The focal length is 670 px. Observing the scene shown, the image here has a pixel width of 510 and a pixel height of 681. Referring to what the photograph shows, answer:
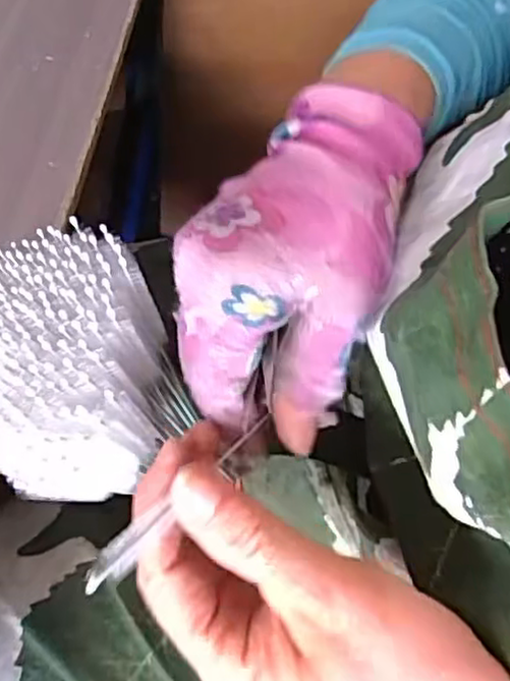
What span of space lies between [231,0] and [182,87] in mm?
120

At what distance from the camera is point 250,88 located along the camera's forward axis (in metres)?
0.636

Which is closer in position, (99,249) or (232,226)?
(232,226)

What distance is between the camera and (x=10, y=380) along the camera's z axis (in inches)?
10.44

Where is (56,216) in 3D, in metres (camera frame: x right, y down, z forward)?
(-0.111, -0.069, 0.363)

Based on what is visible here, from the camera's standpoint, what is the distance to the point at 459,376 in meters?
0.177

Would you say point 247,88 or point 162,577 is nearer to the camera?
point 162,577

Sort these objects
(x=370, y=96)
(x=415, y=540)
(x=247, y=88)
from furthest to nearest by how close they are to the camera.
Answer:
(x=247, y=88) → (x=415, y=540) → (x=370, y=96)

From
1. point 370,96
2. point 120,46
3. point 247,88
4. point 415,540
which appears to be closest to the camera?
point 370,96

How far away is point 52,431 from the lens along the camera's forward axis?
25.2 cm

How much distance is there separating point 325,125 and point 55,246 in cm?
12.7

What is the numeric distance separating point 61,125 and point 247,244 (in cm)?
21.7

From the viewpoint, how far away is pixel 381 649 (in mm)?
224

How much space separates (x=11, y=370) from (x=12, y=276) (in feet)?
0.153

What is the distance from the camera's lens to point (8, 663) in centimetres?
34.9

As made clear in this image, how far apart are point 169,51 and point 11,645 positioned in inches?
19.12

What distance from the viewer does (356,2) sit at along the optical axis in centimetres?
54.5

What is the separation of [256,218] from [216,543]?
0.352ft

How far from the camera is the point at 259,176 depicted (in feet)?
0.846

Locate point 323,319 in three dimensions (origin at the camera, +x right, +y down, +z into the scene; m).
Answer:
(0.024, -0.009, 0.252)

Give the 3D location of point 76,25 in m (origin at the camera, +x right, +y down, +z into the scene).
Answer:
(-0.121, -0.217, 0.425)

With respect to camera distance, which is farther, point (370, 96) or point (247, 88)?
point (247, 88)

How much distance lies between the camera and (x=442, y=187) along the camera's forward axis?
0.860ft
